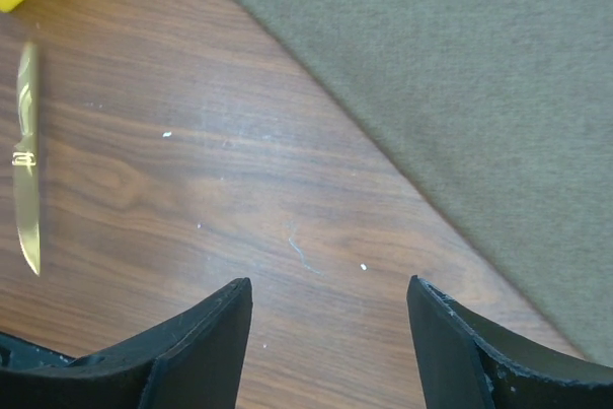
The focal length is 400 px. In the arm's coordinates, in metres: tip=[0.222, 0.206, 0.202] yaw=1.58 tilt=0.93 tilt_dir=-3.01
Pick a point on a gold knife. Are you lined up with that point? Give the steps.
Gold knife: pixel (25, 153)
Where the gripper would land if lowered straight down: (366, 270)
Error right in the picture: about -0.329 m
Error up in the picture: about 0.110 m
Picture right, in the arm's axes = (cos(yaw), sin(yaw)) = (cos(1.58), sin(1.58)) = (-0.009, 1.000)
Picture up, in the arm's axes = (-sin(yaw), cos(yaw)) = (-1.000, -0.009)
Move = error right * picture right + error up * picture up = -0.329 * (-0.009, 1.000) + 0.110 * (-1.000, -0.009) = (-0.107, -0.330) m
Goal = tip + move = (0.222, 0.206) + (-0.107, -0.330) = (0.115, -0.124) m
Distance to move = sqrt((-0.107)^2 + (-0.330)^2) = 0.347 m
Lined up (within 0.02 m)? 0.347 >= 0.02, so no
